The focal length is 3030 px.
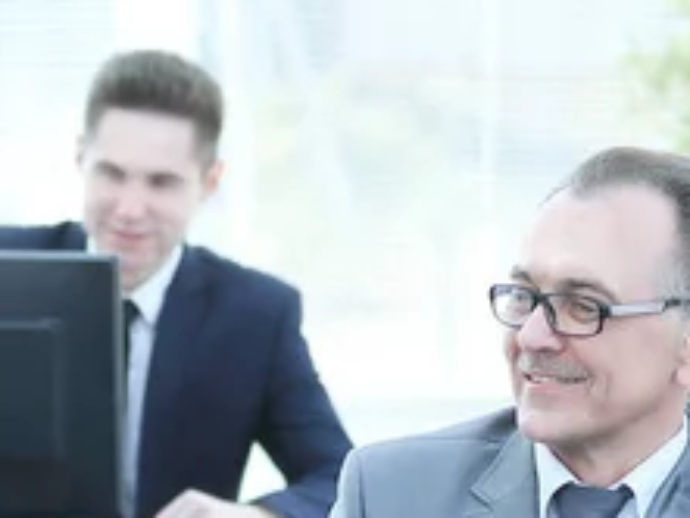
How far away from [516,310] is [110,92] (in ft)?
7.10

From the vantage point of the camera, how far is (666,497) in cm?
308

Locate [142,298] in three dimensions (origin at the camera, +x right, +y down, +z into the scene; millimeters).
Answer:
(-336, 65, 5014)

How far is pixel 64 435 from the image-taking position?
4.42m

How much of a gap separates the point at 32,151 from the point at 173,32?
0.39m

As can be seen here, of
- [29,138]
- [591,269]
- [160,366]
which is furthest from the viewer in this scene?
[29,138]

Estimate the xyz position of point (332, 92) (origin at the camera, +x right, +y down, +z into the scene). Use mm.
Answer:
(-27, -360, 6558)

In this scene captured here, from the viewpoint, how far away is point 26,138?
21.1 feet

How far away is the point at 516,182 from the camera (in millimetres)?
6643

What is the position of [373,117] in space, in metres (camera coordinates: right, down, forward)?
(0.06, -0.31, 6.58)

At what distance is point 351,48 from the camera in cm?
657

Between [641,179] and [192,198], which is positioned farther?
[192,198]

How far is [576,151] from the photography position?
21.9ft

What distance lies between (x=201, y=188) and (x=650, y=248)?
2.14 metres

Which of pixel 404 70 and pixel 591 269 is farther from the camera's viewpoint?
pixel 404 70

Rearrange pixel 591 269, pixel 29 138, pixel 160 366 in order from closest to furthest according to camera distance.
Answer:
pixel 591 269
pixel 160 366
pixel 29 138

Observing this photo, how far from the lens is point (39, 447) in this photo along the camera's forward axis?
4.41 meters

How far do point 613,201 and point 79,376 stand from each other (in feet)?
4.81

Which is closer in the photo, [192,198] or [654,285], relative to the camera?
[654,285]

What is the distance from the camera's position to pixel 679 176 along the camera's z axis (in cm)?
314

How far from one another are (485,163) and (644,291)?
3.55m

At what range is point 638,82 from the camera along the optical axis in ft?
21.7

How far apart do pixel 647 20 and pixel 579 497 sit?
3754 millimetres
